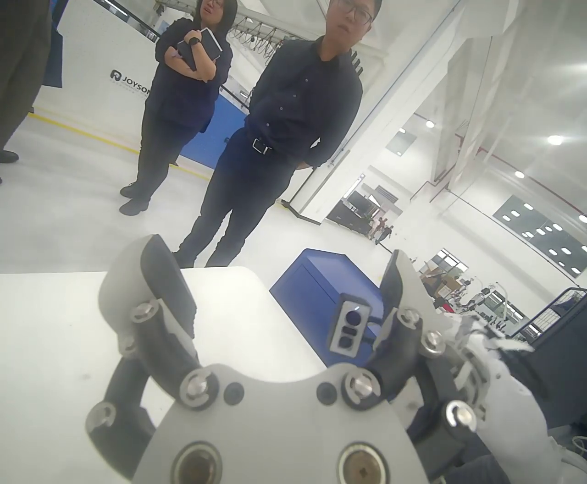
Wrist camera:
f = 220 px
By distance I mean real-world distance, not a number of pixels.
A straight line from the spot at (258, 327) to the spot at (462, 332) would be 43.3 cm long.
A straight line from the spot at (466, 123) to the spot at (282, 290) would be 683.1 cm long.
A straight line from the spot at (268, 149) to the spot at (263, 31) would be 553.9 cm long.
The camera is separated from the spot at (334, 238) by 526.3 cm.
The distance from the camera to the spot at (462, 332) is 21.8 cm.
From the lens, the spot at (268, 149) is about 100.7 cm away.
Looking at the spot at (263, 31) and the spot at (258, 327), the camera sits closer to the spot at (258, 327).
